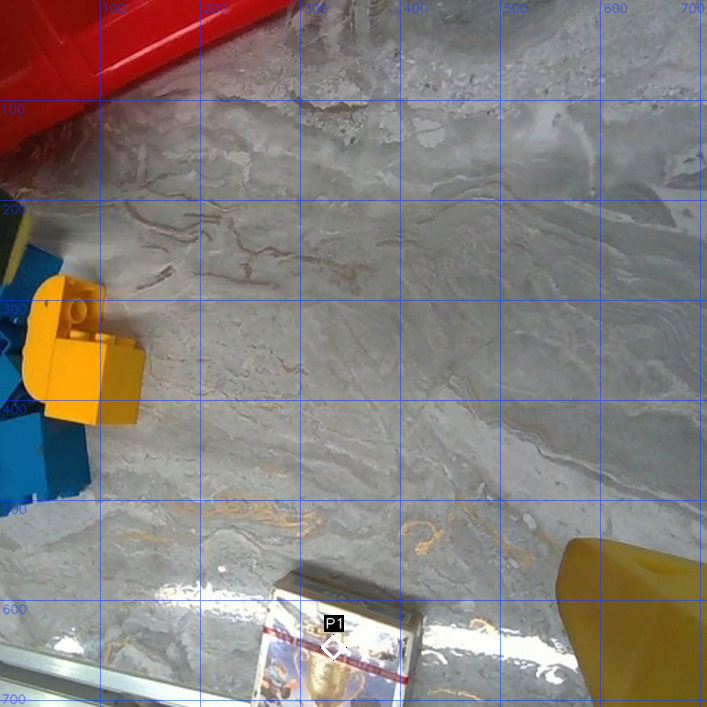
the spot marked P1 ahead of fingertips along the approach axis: 8.4 cm
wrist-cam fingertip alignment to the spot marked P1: right 2.4 cm, down 12.7 cm
